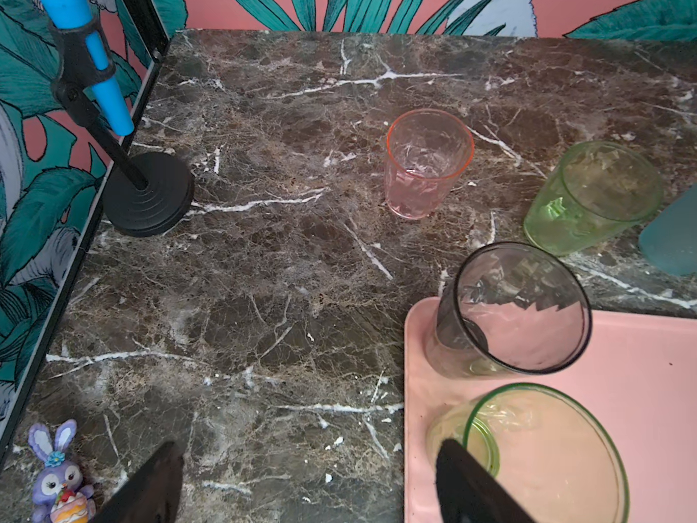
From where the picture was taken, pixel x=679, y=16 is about 54.0 cm away.
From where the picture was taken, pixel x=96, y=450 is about 30.8 cm away.
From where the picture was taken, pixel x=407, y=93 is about 50.1 cm away.
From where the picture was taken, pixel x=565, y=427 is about 22.8 cm away.
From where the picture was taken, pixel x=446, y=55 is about 53.1 cm away.
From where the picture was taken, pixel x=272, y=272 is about 38.9 cm away.
